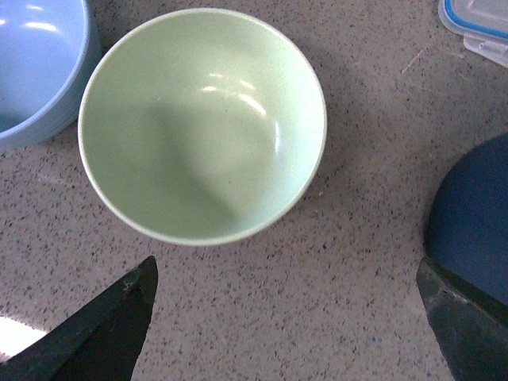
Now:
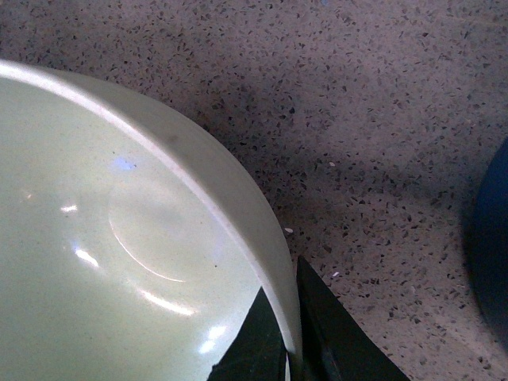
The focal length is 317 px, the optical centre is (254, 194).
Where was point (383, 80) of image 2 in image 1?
[382, 123]
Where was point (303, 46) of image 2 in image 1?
[333, 95]
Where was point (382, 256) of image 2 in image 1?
[374, 234]
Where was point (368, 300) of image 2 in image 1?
[363, 262]
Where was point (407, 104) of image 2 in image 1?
[395, 139]
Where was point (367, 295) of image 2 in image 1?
[363, 259]
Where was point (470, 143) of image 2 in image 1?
[431, 168]
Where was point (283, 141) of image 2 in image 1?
hidden
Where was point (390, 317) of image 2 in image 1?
[377, 274]
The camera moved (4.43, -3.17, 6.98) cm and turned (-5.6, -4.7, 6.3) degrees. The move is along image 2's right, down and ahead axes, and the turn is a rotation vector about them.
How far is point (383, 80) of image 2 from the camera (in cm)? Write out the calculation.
Match in image 1: (382, 123)
Lens distortion: small
With the camera's turn undone = (382, 123) rotated by (5.6, 4.7, -6.3) degrees = (407, 70)
Shift in x = 407 - 383 = 24 px
Pixels from centre = 407 - 254 = 153 px
Depth = (focal length · move right - pixels from centre · move ahead) / shift = (317 · 4.43 - 153 · 6.98) / 24 = (1404.31 - 1067.94) / 24 = 336.37 / 24 = 14.0 cm
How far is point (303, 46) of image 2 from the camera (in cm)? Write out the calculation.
Match in image 1: (333, 95)
Lens distortion: small
With the camera's turn undone = (333, 95) rotated by (5.6, 4.7, -6.3) degrees = (351, 47)
Shift in x = 351 - 303 = 48 px
Pixels from centre = 351 - 254 = 97 px
Depth = (focal length · move right - pixels from centre · move ahead) / shift = (317 · 4.43 - 97 · 6.98) / 48 = (1404.31 - 677.06) / 48 = 727.25 / 48 = 15.2 cm
